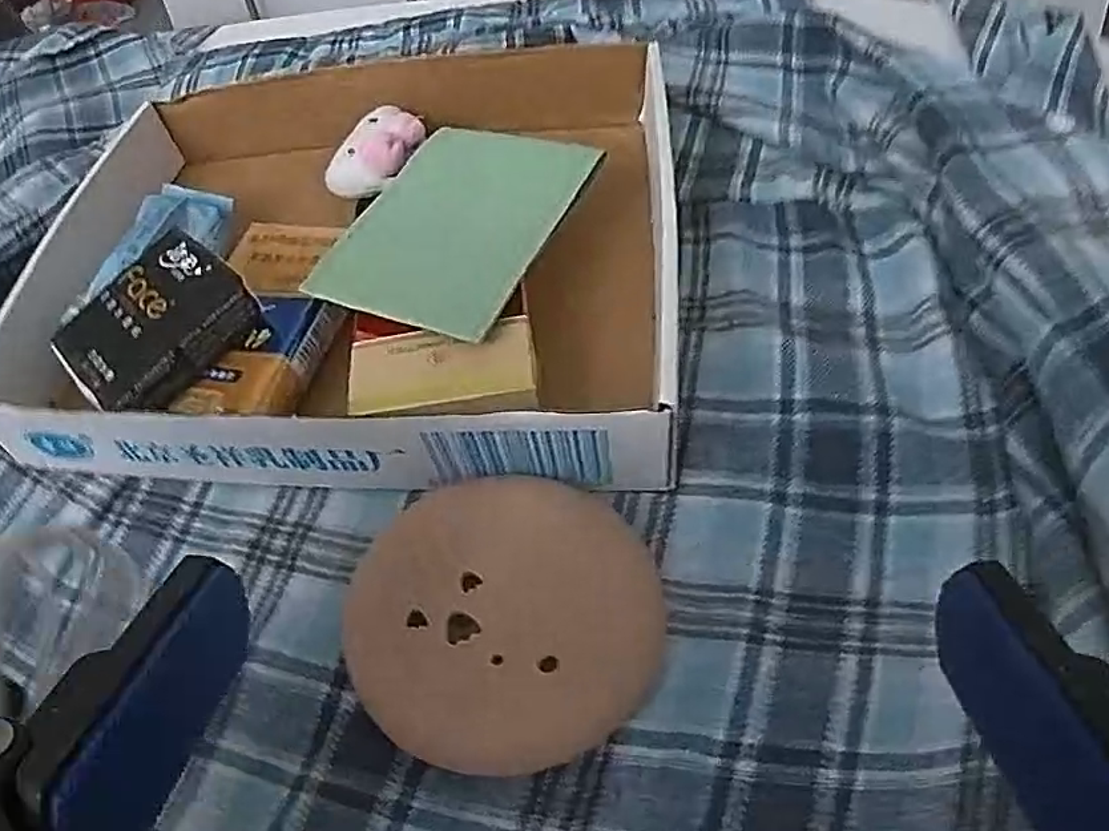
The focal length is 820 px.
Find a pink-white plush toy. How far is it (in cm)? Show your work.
Position in the image: (371, 157)
Edge pixels: (338, 196), (408, 112)
Apparent span = √((408 - 338)² + (196 - 112)²) = 109 px
True span ≈ 4.3 cm
Distance from the camera = focal length × true span / apparent span = 820 × 4.3 / 109 = 32.3 cm
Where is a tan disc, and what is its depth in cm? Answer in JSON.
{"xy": [504, 613], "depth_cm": 19.2}
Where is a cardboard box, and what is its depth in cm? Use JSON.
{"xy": [600, 289], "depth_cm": 28.2}
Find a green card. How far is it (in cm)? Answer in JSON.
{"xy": [438, 253], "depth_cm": 25.8}
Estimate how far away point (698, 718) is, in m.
0.182
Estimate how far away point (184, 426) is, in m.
0.211
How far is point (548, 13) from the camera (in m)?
0.428
